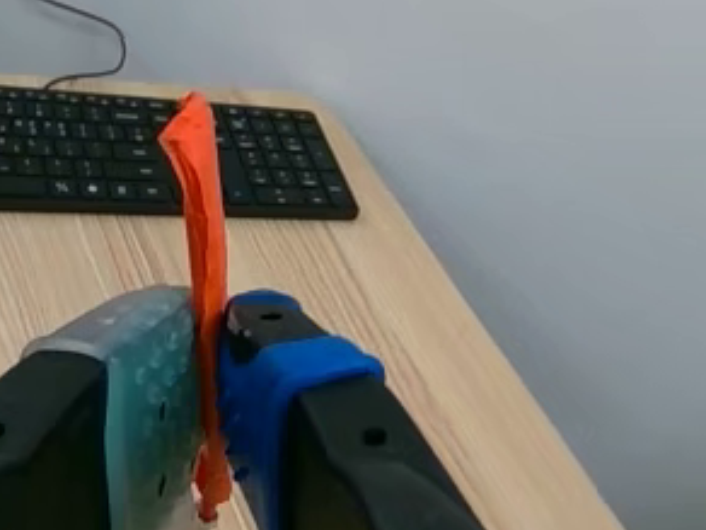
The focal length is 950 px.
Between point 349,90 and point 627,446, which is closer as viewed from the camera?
point 349,90

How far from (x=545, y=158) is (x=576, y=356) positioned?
19.3 cm

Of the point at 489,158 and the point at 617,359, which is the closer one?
the point at 489,158

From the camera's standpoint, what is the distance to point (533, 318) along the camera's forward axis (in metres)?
0.850

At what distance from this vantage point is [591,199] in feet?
2.556

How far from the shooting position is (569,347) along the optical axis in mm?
854

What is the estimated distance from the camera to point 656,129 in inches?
29.06

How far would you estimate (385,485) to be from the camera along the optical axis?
82 millimetres

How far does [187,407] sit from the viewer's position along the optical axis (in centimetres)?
12.6

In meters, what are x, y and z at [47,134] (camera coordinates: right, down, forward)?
(-0.200, -0.085, 0.612)

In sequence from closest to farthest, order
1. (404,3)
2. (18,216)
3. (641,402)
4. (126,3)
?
(18,216)
(404,3)
(126,3)
(641,402)

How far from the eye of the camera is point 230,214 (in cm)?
63.6

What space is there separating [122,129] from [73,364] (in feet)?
1.864

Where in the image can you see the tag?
[199,248]

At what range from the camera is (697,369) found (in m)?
0.832

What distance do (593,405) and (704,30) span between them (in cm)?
35.0

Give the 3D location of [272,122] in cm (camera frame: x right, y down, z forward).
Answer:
(-6.1, -10.6, 71.2)

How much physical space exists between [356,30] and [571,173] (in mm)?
206
